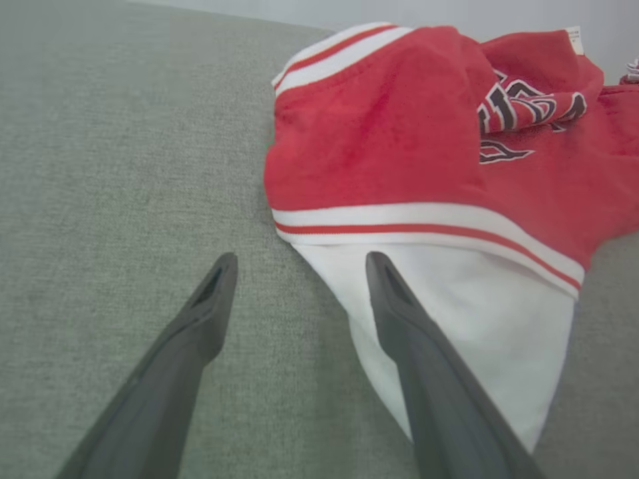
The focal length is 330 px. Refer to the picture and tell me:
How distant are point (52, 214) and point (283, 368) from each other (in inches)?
4.69

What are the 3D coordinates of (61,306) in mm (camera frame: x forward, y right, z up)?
(112, -97, -25)

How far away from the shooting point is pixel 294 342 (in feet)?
0.410

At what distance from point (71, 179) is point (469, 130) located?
18.1 cm

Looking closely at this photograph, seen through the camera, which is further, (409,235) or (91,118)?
(91,118)

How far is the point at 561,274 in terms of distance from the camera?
0.157 meters

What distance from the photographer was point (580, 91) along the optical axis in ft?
0.865

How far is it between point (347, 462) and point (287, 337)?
1.88 inches

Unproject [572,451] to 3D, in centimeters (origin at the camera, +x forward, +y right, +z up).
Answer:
(12.7, 10.2, -8.6)

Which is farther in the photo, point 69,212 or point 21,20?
point 21,20

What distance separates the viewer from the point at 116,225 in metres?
0.134

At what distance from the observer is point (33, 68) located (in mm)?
191

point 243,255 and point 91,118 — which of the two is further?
point 91,118

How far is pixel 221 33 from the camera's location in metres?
0.278

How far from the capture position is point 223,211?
15.0cm

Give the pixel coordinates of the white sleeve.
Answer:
(490, 313)

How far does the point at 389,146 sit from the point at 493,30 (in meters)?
0.603

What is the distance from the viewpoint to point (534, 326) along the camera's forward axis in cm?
13.9
